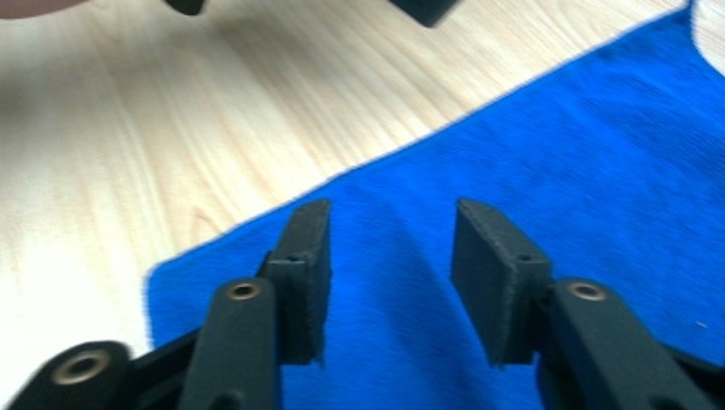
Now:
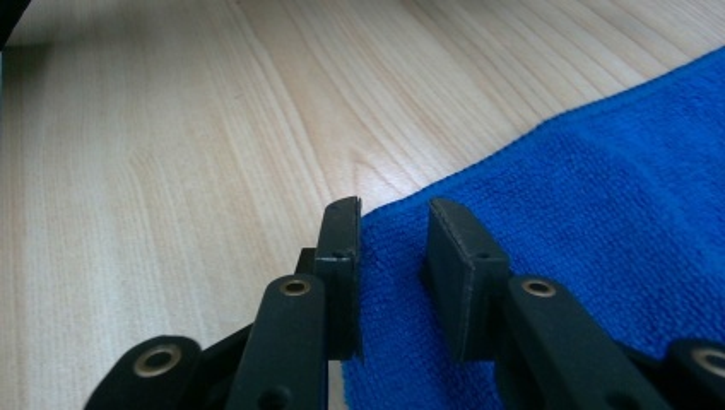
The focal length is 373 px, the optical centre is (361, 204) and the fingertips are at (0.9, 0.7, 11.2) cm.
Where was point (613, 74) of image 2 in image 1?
[410, 129]
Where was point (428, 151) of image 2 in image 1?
[256, 203]
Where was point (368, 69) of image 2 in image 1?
[217, 133]
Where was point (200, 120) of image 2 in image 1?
[67, 186]
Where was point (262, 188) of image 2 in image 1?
[117, 245]
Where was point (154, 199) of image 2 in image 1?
[20, 261]
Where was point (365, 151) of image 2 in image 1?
[205, 206]
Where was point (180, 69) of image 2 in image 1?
[52, 138]
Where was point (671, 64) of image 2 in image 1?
[452, 120]
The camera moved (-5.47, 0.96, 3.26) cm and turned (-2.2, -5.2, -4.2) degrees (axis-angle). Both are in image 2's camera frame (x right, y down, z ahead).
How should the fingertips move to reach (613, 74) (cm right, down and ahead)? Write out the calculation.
Match in image 1: (410, 129)
Lens distortion: small
Corrected for the turn = (410, 129) rotated by (2.2, 5.2, 4.2) degrees = (452, 118)
Parallax in x = 452 - 613 = -161 px
Pixels from centre = 452 - 361 = 91 px
Depth = (focal length * move right - pixels from centre * move ahead) / parallax = (373 * (-5.47) - 91 * 3.26) / (-161) = (-2040.31 - 296.66) / (-161) = -2336.97 / (-161) = 14.5 cm
Right of the camera = (x - centre x) * depth / focal length = (613 - 361) * 14.5 / 373 = 9.8 cm
Down from the camera = (y - centre y) * depth / focal length = (74 - 204) * 14.5 / 373 = -5.1 cm
Offset = (right, down, depth) - fingertips = (9.8, -5.1, 14.5) - (0.9, 0.7, 11.2) = (8.9, -5.8, 3.3) cm
If I closed now, would that point be between the fingertips? no
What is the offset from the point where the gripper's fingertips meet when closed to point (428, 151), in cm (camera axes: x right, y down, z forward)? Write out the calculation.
Match in image 1: (256, 203)
Lens distortion: small
Corrected for the turn = (256, 203) rotated by (2.2, 5.2, 4.2) degrees = (292, 183)
Parallax in x = 292 - 428 = -136 px
Pixels from centre = 292 - 361 = -69 px
Depth = (focal length * move right - pixels from centre * move ahead) / parallax = (373 * (-5.47) - (-69) * 3.26) / (-136) = (-2040.31 - (-224.94)) / (-136) = -1815.37 / (-136) = 13.3 cm
Right of the camera = (x - centre x) * depth / focal length = (428 - 361) * 13.3 / 373 = 2.4 cm
Down from the camera = (y - centre y) * depth / focal length = (151 - 204) * 13.3 / 373 = -1.9 cm
Offset = (right, down, depth) - fingertips = (2.4, -1.9, 13.3) - (0.9, 0.7, 11.2) = (1.5, -2.6, 2.1) cm
If I closed now, would that point be between the fingertips? no
